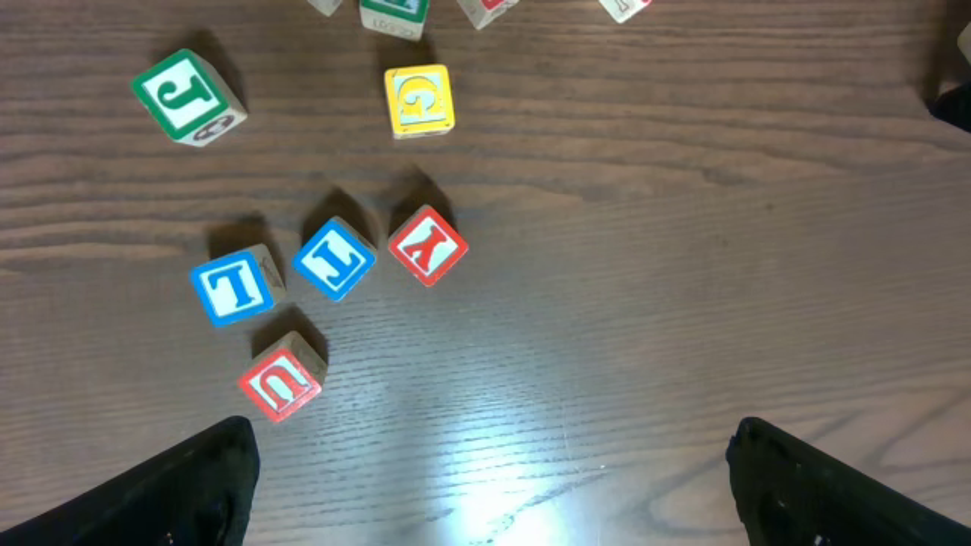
Before I pick it up, is the blue block wider than 2.4 inches? Reply YES or NO.
NO.
distance from camera to the blue block? Say it as you would aloud.
Nine inches.
